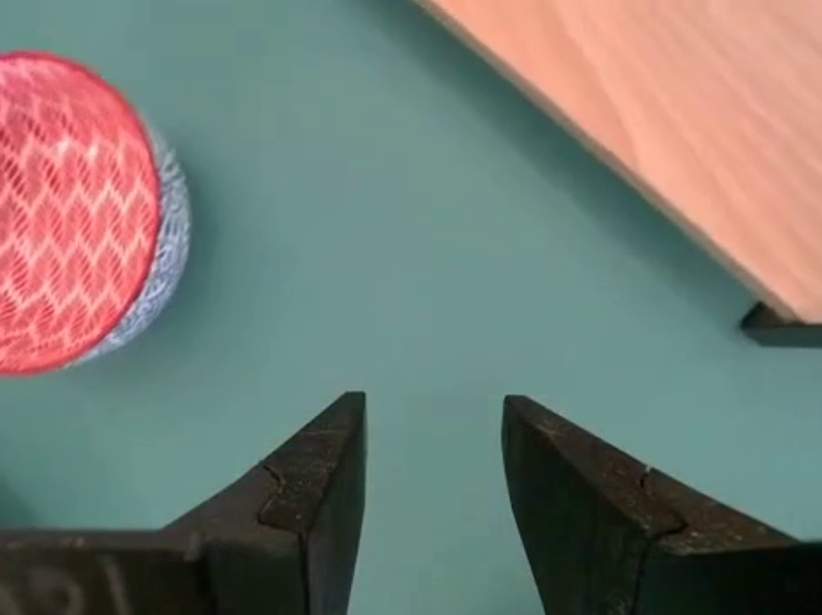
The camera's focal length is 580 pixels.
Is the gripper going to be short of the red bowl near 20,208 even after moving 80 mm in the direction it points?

yes

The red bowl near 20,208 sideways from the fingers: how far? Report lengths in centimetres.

17.7 cm to the left

